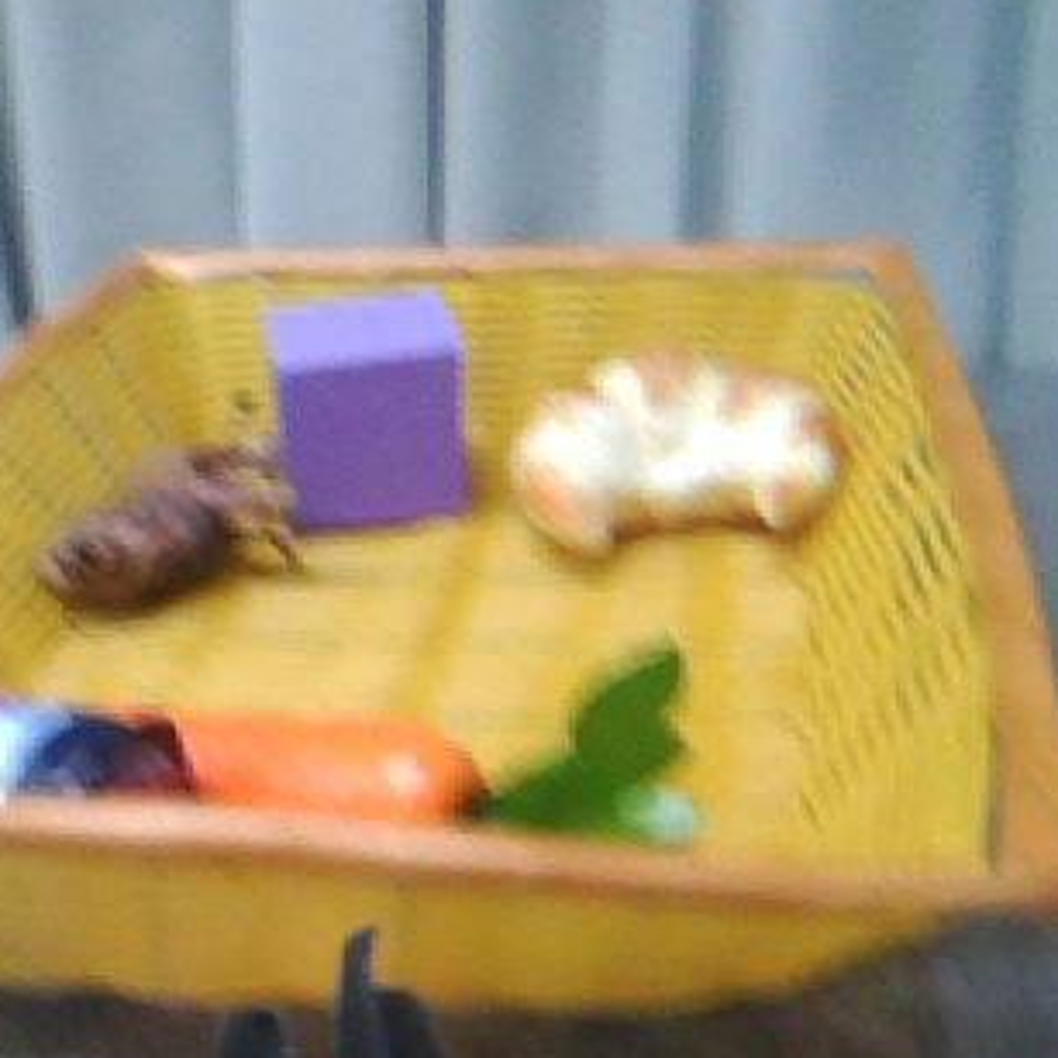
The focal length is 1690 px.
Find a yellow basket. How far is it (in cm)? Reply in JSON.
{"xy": [883, 780], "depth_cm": 35.0}
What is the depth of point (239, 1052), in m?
0.104
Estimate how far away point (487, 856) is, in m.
0.279
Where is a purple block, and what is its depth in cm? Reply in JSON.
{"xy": [363, 363], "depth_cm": 52.2}
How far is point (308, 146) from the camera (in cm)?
72.6
